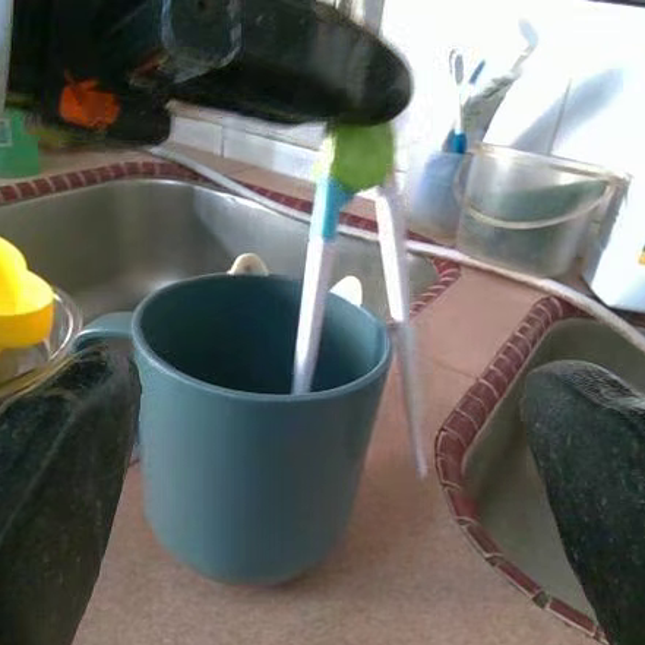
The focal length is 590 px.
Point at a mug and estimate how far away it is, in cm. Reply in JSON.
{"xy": [252, 467], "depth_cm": 17.2}
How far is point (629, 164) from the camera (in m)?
0.451
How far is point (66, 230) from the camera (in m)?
0.629
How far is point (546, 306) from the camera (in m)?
0.461
